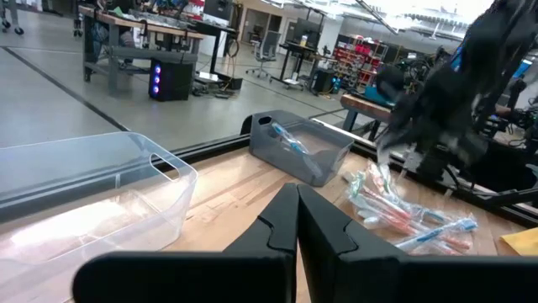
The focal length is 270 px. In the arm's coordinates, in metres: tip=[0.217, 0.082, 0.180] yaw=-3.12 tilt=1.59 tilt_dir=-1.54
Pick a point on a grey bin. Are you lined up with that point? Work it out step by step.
Grey bin: pixel (288, 158)
Going straight down, the gripper lands: below the image
Error right in the image ≈ 0.057 m
Error up in the image ≈ 0.406 m
Image right, in the arm's axes = (cos(yaw), sin(yaw)) = (cos(-3.12), sin(-3.12)) = (-1.000, -0.022)
Image up, in the arm's axes = (-sin(yaw), cos(yaw)) = (0.022, -1.000)
Move = error right × image right + error up × image up = 0.057 × (-1.000, -0.022) + 0.406 × (0.022, -1.000) = (-0.048, -0.407) m
Goal = tip + move = (0.217, 0.082) + (-0.048, -0.407) = (0.169, -0.325) m
Distance to move = √((-0.048)² + (-0.407)²) = 0.410 m
Lined up (within 0.02 m)? 0.410 ≥ 0.02, so no
